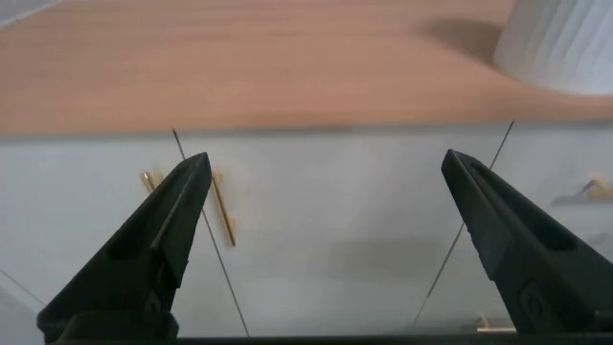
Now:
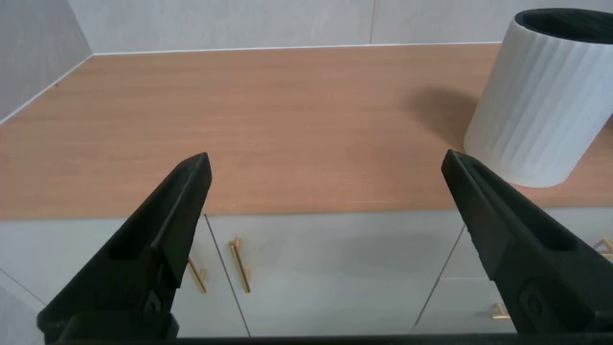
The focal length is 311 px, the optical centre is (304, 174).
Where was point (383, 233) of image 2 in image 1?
[400, 160]
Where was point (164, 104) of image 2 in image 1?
[139, 36]
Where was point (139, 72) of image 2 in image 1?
[116, 13]
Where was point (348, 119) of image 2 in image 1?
[353, 43]
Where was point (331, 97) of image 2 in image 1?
[333, 26]
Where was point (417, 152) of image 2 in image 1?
[438, 69]
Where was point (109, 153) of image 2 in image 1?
[66, 77]
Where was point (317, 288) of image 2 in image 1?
[318, 247]
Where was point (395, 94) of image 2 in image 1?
[406, 23]
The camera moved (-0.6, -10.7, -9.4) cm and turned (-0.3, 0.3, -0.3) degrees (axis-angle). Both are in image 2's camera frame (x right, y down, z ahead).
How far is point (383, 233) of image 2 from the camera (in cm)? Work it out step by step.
In image 1: (400, 160)
Lens distortion: small
Corrected for the turn = (400, 160) rotated by (0.3, -0.3, 0.3) degrees = (398, 159)
Parallax in y = 159 - 233 = -74 px
Pixels from centre = 159 - 174 = -15 px
Depth = (focal length × move down - pixels from centre × move ahead) / parallax = (311 × (-10.7) - (-15) × (-9.4)) / (-74) = (-3327.7 - 141) / (-74) = -3468.7 / (-74) = 46.9 cm
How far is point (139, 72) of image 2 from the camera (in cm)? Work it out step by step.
In image 1: (116, 13)
Lens distortion: small
Corrected for the turn = (116, 13) rotated by (0.3, -0.3, 0.3) degrees = (114, 9)
Parallax in y = 9 - 72 = -63 px
Pixels from centre = 9 - 174 = -165 px
Depth = (focal length × move down - pixels from centre × move ahead) / parallax = (311 × (-10.7) - (-165) × (-9.4)) / (-63) = (-3327.7 - 1551) / (-63) = -4878.7 / (-63) = 77.4 cm
